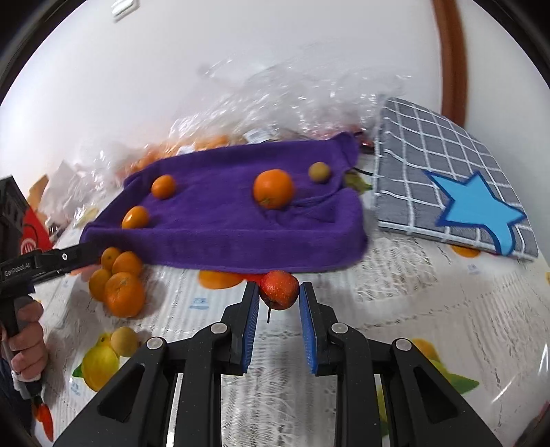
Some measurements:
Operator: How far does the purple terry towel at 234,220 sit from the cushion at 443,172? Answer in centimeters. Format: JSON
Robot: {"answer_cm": 28.2}
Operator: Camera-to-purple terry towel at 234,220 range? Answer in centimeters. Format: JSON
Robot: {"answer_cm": 22.7}
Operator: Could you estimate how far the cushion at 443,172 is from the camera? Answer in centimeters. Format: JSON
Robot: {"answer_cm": 21.5}
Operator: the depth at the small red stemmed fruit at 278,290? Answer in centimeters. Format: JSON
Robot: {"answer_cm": 11.4}
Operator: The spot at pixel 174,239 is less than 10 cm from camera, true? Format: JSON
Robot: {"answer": false}
